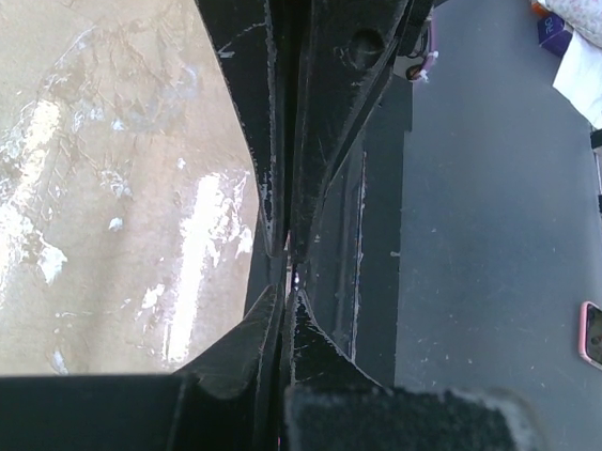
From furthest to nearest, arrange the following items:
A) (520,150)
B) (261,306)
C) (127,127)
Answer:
(520,150), (127,127), (261,306)

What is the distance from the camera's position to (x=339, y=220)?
394 millimetres

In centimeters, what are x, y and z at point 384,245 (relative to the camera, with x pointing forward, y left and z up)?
(41.0, -8.2, -2.0)

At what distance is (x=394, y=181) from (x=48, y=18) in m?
0.330

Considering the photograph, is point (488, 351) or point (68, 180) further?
point (488, 351)

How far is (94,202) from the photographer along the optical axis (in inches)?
11.80

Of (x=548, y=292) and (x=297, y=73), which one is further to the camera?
(x=548, y=292)

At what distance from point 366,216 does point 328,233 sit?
4.6cm

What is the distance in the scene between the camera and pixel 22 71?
296 mm

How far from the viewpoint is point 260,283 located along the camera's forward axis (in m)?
0.347

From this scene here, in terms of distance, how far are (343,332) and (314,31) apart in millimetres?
312

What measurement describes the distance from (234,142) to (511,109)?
42.1cm

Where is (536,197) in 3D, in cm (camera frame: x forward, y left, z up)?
(55.8, -32.0, 3.8)

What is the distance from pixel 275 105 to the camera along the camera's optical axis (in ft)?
0.348

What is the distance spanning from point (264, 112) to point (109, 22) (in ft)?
0.983

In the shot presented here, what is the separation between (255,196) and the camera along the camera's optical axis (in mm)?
363

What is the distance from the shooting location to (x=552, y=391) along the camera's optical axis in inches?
19.06

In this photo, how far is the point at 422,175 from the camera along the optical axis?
0.458 metres

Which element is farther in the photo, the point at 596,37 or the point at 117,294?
the point at 596,37

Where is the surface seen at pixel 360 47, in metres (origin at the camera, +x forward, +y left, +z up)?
(0.091, -0.013, 0.039)

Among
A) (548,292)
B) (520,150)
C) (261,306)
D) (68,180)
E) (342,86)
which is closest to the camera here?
(342,86)

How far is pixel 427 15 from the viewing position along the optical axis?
0.123 metres

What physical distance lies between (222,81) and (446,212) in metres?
0.274
